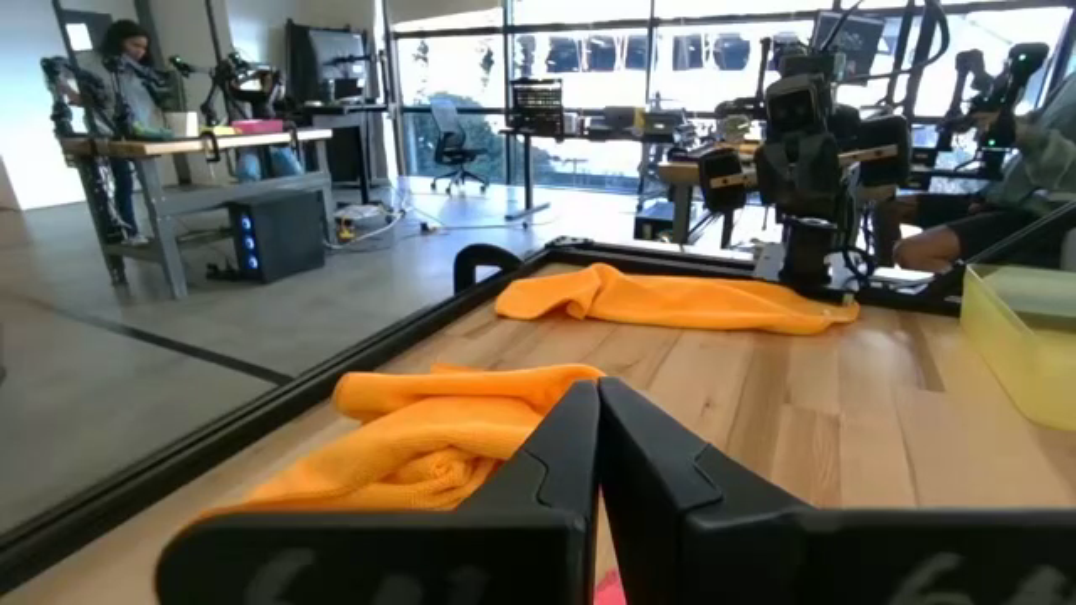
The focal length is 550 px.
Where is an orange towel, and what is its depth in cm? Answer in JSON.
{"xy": [708, 303], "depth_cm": 65.3}
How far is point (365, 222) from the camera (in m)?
4.178
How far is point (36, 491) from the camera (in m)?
1.588
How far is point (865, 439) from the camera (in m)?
0.413
